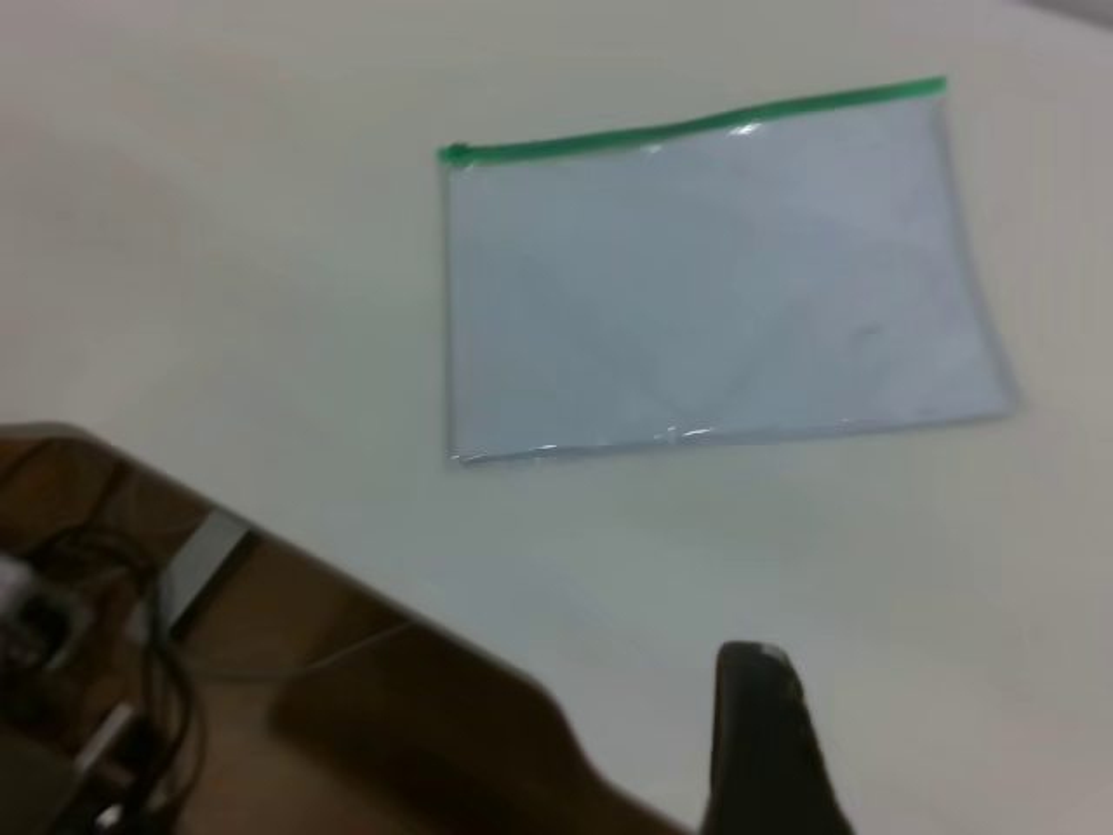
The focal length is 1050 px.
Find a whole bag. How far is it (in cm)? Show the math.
Location: (712, 280)
Opposite edges: (445, 320), (965, 247)
Span in the image = sqrt((965 - 445)^2 + (320 - 247)^2) = 525 px
True span: about 29.6 cm
Depth = focal length * true span / span in the image = 1050 * 29.6 / 525 = 59.2 cm
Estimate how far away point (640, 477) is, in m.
0.549
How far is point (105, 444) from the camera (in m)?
0.587
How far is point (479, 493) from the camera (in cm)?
55.3
